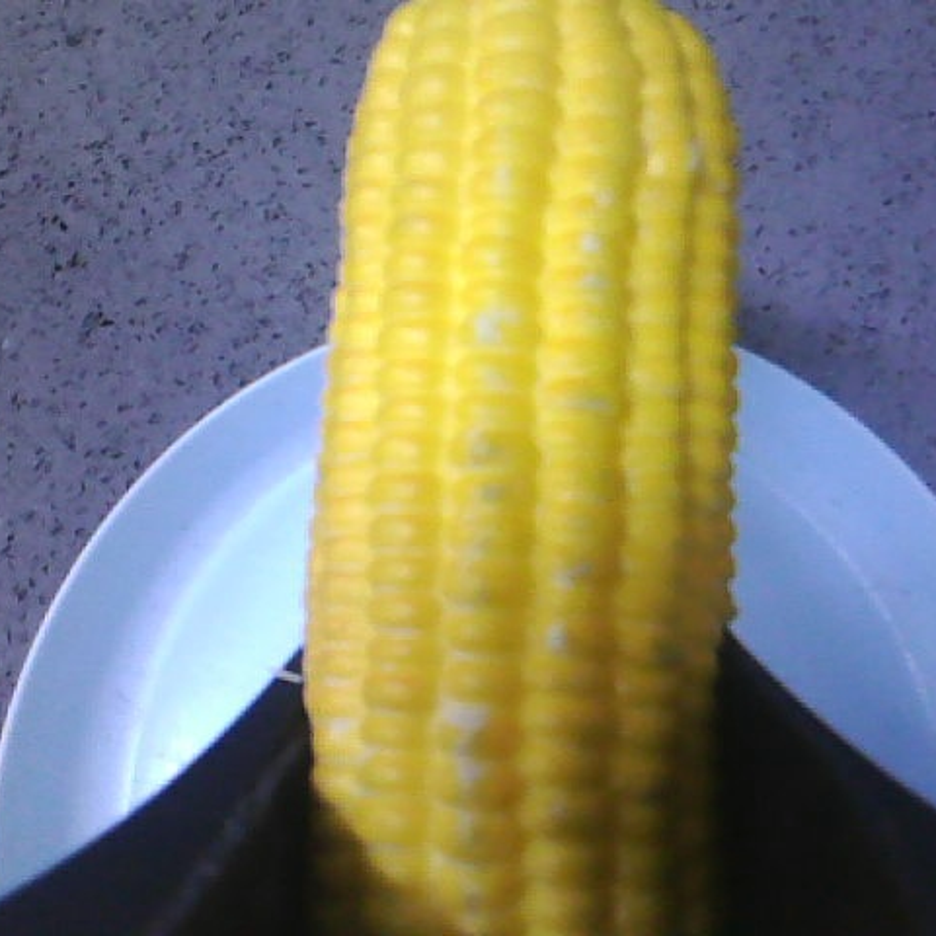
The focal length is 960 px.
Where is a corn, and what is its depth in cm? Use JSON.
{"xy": [519, 599], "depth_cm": 8.4}
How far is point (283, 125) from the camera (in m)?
0.251
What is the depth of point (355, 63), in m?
0.256
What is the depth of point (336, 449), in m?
0.093
